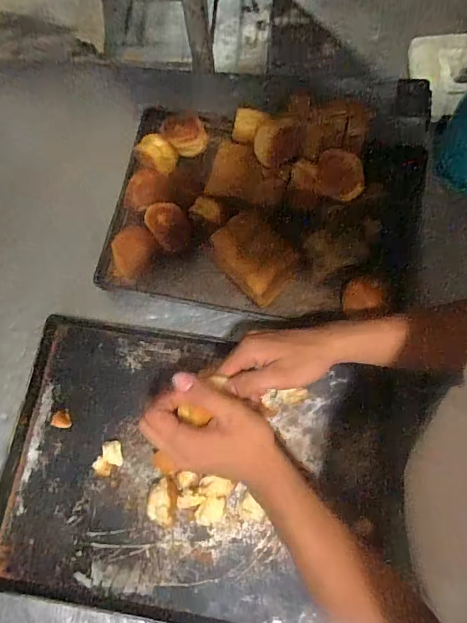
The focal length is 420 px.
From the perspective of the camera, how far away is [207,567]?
47.8 cm

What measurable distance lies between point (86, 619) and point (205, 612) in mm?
147

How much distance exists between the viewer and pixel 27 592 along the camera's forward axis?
47.3 cm

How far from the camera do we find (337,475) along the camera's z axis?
19.96 inches

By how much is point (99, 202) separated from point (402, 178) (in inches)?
27.54

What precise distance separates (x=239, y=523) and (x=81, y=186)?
0.805 m

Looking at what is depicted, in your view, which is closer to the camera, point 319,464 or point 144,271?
point 319,464

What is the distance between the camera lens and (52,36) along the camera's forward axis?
750 millimetres

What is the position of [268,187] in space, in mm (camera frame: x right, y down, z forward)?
(50, -160, 602)

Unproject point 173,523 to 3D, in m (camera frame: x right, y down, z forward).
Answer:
(-0.074, 0.270, 0.503)

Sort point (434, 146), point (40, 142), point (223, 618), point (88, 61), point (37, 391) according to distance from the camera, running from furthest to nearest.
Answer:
point (40, 142)
point (88, 61)
point (37, 391)
point (434, 146)
point (223, 618)

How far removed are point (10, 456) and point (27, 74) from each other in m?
0.655

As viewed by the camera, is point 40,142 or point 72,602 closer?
point 72,602

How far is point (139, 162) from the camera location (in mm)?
612

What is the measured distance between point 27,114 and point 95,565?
2.645 ft

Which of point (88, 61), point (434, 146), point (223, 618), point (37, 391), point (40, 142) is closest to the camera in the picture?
point (223, 618)

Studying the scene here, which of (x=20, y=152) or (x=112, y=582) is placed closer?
(x=112, y=582)

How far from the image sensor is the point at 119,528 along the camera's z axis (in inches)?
19.93

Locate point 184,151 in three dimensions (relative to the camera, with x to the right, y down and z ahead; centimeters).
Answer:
(-6.7, -21.8, 64.6)

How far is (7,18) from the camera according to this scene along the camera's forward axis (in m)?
0.729

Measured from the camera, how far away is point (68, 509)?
51.9 cm

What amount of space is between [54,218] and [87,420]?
606mm

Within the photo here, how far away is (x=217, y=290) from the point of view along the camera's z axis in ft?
1.934
